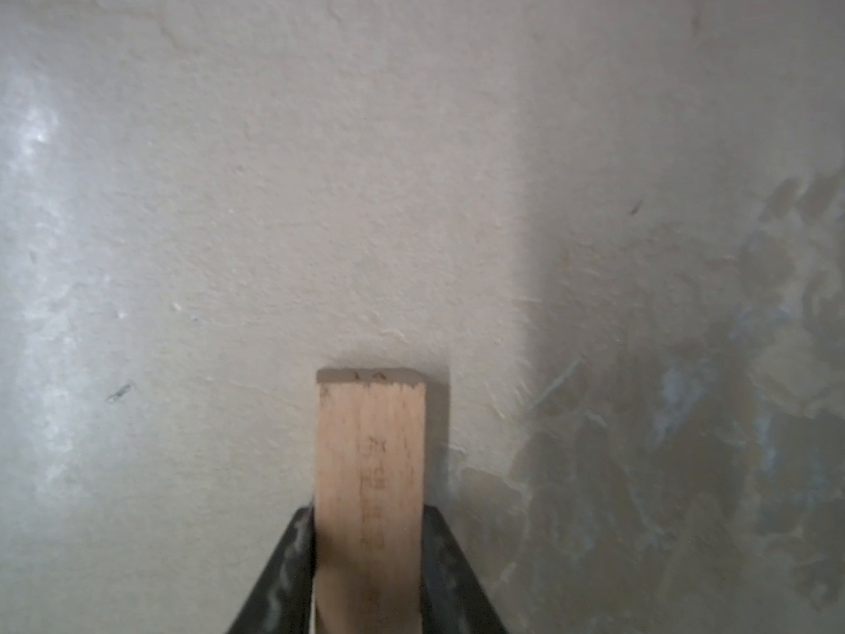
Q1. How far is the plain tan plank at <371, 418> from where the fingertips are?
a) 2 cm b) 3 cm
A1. b

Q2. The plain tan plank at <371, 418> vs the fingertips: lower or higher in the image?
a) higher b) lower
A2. a

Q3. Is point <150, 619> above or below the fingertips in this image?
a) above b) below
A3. b

